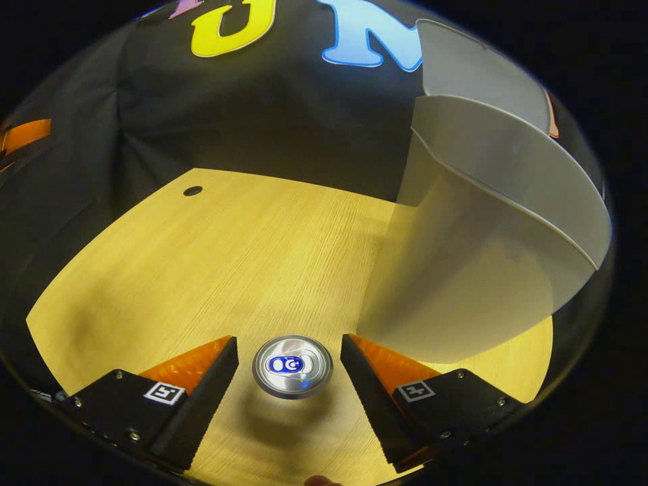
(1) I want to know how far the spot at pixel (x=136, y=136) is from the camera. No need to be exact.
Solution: 438 mm
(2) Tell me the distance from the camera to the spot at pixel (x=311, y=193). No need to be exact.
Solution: 508 mm
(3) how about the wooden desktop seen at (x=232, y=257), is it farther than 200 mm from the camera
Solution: Yes
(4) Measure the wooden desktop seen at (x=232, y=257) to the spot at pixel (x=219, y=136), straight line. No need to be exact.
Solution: 423 mm
